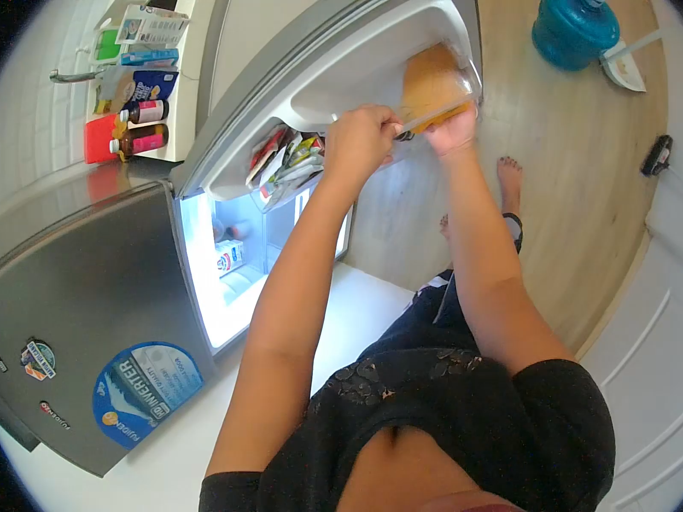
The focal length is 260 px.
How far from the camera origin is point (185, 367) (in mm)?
501

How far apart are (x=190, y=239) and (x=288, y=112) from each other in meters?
0.536

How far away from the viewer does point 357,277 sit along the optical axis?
1.325 meters

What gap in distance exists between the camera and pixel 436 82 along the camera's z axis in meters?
0.293

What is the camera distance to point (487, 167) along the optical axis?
87.0 cm

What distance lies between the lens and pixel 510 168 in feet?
2.679

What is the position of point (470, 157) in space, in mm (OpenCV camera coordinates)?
(177, -138, 315)

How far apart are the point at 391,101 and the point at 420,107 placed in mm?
46

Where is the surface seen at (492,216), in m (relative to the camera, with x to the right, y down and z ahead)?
(0.192, -0.052, 0.292)

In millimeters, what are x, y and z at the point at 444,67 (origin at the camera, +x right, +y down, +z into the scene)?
(139, -266, 276)

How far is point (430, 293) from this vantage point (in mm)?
742

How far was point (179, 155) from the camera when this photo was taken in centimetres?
37.9

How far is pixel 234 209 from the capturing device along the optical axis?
3.632ft

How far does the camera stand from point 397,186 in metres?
1.129
